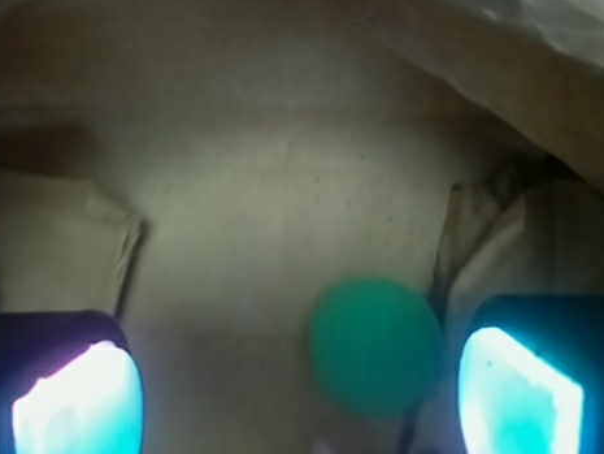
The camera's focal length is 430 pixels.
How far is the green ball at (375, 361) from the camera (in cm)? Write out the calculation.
Real span ≈ 3.9 cm
Edges: (375, 279), (375, 415)
Span in pixels = 415 − 279 = 136 px
Distance from the camera = focal length × real span / span in pixels = 430 × 3.9 / 136 = 12.3 cm
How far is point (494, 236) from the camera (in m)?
0.136
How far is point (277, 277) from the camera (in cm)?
14.6
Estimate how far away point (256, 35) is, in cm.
12.3
